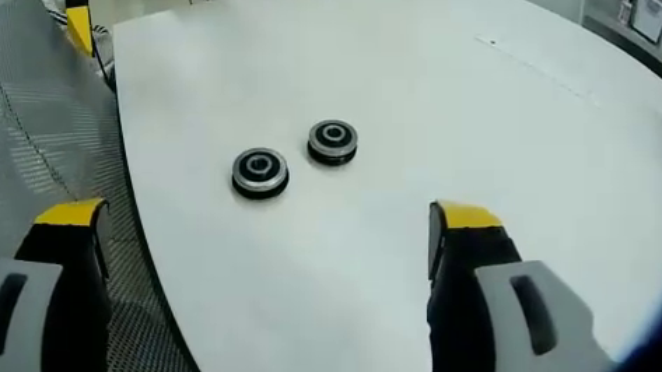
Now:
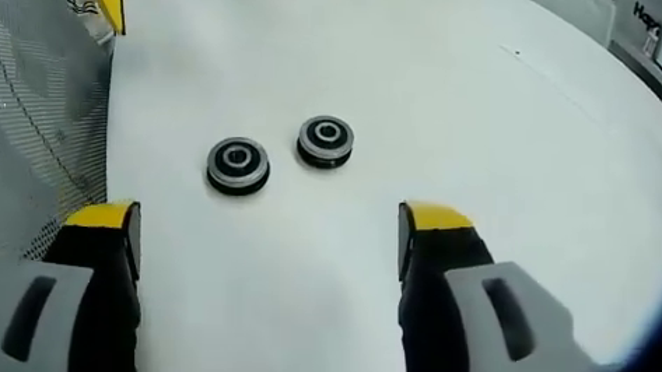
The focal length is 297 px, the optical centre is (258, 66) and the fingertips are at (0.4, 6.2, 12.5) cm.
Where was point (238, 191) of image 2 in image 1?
[262, 195]
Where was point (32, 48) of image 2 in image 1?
[42, 86]
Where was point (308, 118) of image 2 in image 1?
[315, 123]
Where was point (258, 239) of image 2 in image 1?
[283, 240]
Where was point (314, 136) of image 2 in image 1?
[322, 138]
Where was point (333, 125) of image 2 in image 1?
[338, 126]
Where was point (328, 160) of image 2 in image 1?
[337, 157]
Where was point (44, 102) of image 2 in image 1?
[55, 138]
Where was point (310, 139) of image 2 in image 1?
[319, 140]
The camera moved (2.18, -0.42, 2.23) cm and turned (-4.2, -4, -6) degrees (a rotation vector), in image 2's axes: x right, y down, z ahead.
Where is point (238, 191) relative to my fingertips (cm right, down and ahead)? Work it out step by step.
Match in image 1: (262, 195)
Lens distortion: small
With the camera's turn undone = (262, 195) rotated by (4.2, 4, 6) degrees = (270, 171)
Disparity in x = 270 − 238 = 32 px
Pixels from centre = 270 − 258 = 12 px
Depth = (focal length × move right − pixels from centre × move ahead) / disparity = (297 × 2.18 − 12 × 2.23) / 32 = (647.46 − 26.76) / 32 = 620.7 / 32 = 19.4 cm
Right of the camera ≈ -1.4 cm
Down from the camera ≈ 8.8 cm
From the fingertips = (right, down, depth) − fingertips = (-1.4, 8.8, 19.4) − (0.4, 6.2, 12.5) = (-1.8, 2.6, 6.9) cm
Would the fingertips close on that exact spot? no
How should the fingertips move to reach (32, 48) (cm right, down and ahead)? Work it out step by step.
Match in image 1: (42, 86)
Lens distortion: too large to triangulate
Depth by eye ≈ 21.2 cm
Right of the camera ≈ -20.4 cm
Down from the camera ≈ -1.6 cm
From the fingertips = (right, down, depth) − fingertips = (-20.4, -1.6, 21.2) − (0.4, 6.2, 12.5) = (-20.8, -7.8, 8.7) cm
Would the fingertips close on that exact spot? no
